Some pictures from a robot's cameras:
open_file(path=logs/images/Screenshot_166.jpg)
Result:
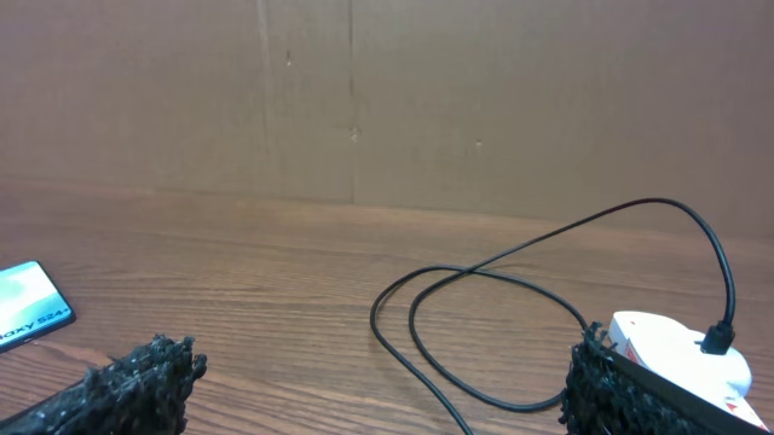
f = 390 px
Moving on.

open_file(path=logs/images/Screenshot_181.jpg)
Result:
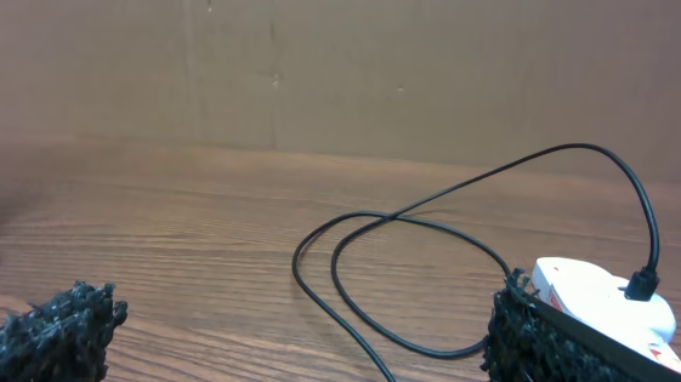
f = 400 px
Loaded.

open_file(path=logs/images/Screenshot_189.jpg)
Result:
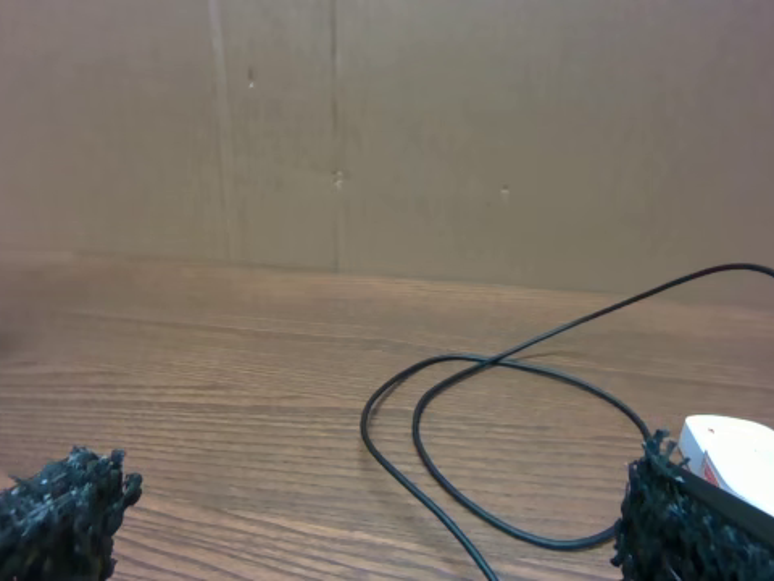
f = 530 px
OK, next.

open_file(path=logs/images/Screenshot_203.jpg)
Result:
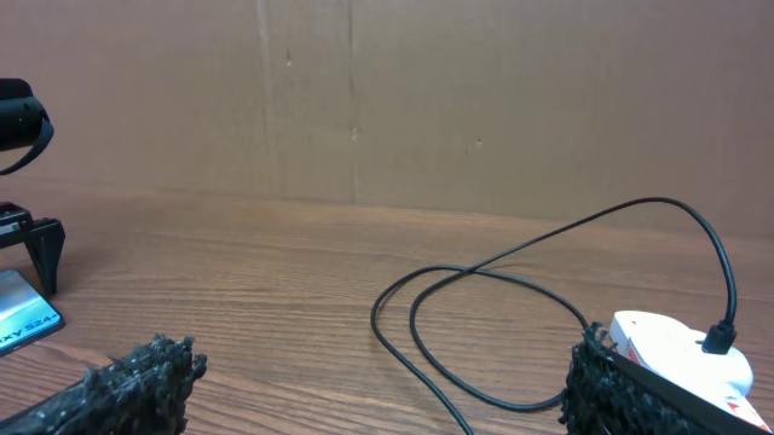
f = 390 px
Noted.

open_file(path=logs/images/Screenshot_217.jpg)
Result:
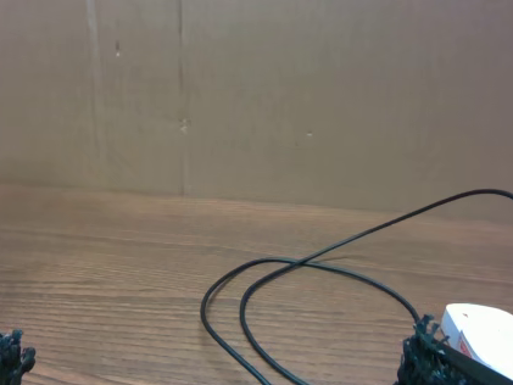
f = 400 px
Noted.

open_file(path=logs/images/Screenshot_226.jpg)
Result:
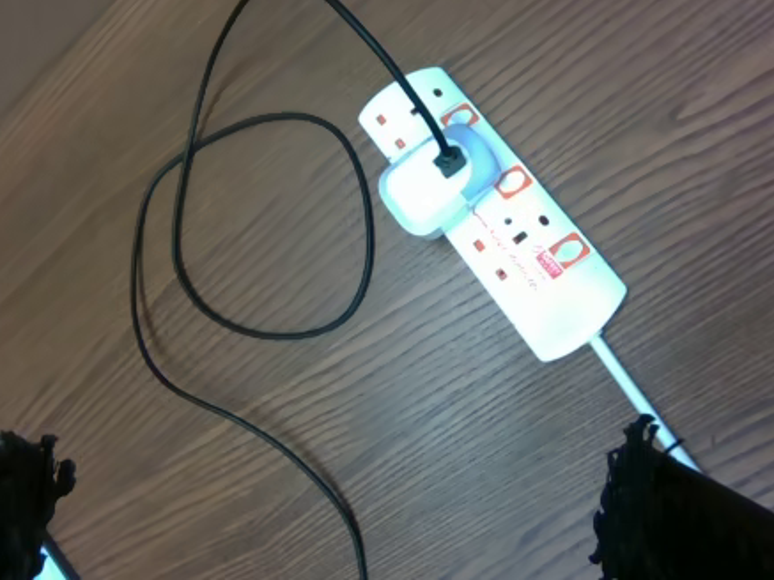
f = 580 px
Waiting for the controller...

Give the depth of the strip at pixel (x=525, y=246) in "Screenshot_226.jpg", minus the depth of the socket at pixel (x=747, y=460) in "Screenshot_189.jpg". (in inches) 2.5
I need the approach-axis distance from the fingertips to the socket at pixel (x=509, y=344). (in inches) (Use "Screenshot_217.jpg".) 5.5
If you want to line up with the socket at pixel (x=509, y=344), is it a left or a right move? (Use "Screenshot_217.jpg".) right
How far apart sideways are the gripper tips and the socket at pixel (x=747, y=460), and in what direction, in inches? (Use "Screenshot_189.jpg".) 7.9 right
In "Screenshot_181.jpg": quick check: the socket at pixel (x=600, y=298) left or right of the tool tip right
